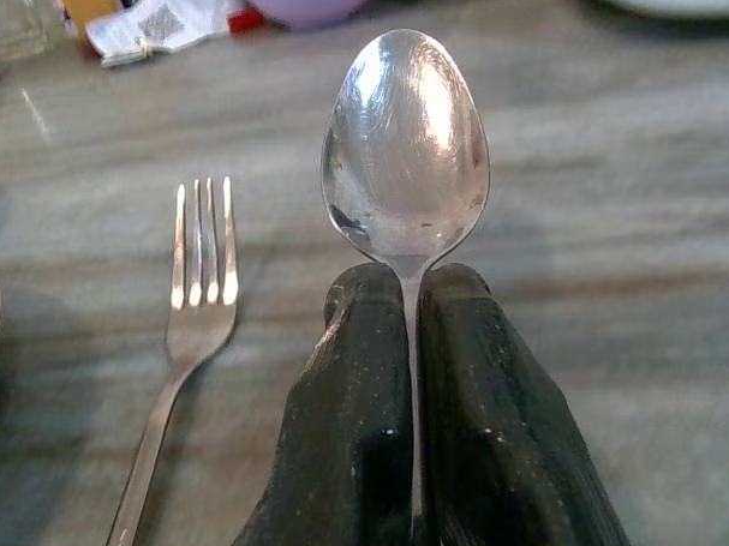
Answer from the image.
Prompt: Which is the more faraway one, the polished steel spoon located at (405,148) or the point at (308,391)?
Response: The polished steel spoon located at (405,148) is further away.

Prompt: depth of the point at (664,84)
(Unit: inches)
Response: Looks like 8.9in.

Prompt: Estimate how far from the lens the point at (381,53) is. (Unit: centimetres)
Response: Approximately 12.4cm.

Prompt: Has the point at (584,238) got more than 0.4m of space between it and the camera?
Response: Nope

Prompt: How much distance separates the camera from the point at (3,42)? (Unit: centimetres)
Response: 50.1cm, roughly.

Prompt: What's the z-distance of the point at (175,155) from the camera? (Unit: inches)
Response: The point at (175,155) sits about 10.0in away.

